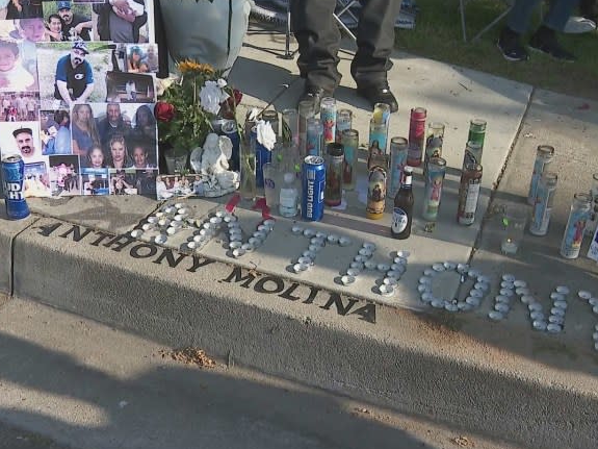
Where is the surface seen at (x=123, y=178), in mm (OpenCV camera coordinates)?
(-774, -202, 3587)

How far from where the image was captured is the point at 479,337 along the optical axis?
113 inches

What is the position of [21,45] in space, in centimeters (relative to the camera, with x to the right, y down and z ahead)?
(-114, -74, 335)

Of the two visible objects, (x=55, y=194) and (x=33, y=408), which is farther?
(x=55, y=194)

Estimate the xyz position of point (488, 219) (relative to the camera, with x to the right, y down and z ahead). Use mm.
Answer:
(829, -23, 3530)

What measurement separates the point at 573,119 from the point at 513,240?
1.46 meters

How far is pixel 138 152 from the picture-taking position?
3536 mm

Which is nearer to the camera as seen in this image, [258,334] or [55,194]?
[258,334]

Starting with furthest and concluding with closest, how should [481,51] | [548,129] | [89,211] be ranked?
[481,51] → [548,129] → [89,211]

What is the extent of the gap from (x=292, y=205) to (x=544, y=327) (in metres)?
1.16

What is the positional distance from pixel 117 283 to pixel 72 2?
1.17m

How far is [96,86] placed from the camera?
135 inches

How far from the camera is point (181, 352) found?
10.3 ft

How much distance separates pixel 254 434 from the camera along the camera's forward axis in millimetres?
2797

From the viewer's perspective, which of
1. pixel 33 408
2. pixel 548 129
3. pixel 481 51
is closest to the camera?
pixel 33 408

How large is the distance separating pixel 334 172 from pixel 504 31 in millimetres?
2319

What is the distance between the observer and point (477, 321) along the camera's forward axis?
2.94 m

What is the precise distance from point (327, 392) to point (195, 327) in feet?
1.86

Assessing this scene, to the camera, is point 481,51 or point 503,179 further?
point 481,51

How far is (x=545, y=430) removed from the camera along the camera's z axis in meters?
2.74

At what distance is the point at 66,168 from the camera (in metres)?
3.54

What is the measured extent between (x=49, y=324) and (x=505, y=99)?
2.81 metres

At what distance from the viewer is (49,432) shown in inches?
110
